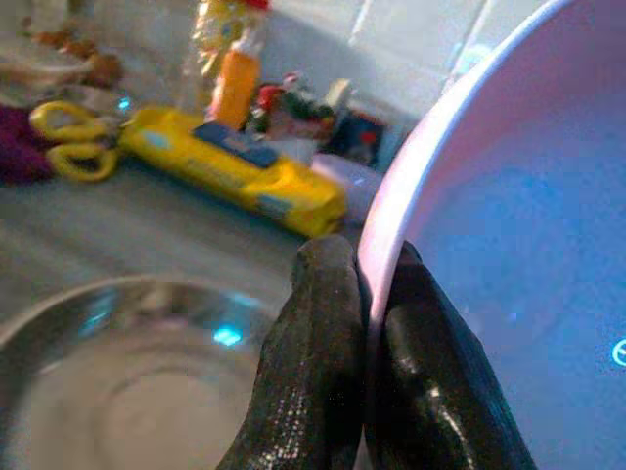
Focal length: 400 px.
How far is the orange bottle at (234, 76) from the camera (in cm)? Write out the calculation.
Real size ≈ 5.1 cm
Endpoints: (220, 72), (257, 84)
Size in pixels = √((257 − 220)² + (84 − 72)²) = 39 px
Depth = focal length × real size ÷ size in pixels = 400 × 5.1 ÷ 39 = 52.3 cm
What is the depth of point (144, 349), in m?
0.197
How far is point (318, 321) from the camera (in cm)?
6.2
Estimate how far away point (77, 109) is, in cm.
36.0
